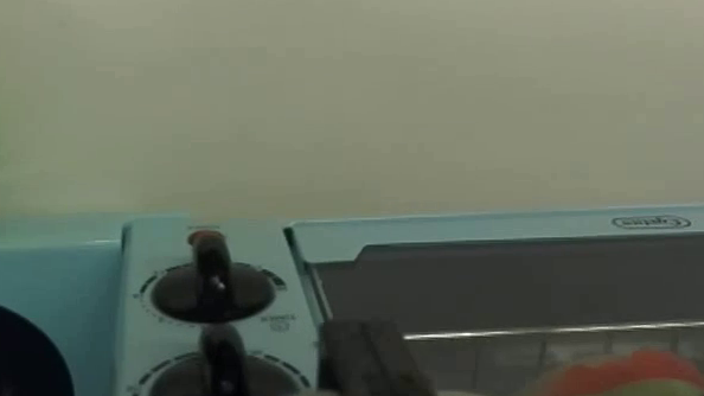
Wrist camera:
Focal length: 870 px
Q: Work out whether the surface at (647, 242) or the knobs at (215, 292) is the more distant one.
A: surface at (647, 242)
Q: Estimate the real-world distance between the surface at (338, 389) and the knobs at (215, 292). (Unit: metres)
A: 0.113
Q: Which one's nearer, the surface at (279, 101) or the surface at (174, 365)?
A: surface at (174, 365)
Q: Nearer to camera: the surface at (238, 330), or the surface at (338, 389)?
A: surface at (338, 389)
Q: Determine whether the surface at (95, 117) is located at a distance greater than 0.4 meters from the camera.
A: nope
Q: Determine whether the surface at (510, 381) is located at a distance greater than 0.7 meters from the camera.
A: nope
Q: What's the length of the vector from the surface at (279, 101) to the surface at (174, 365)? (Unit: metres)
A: 0.139
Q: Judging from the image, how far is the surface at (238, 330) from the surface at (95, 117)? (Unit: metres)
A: 0.125
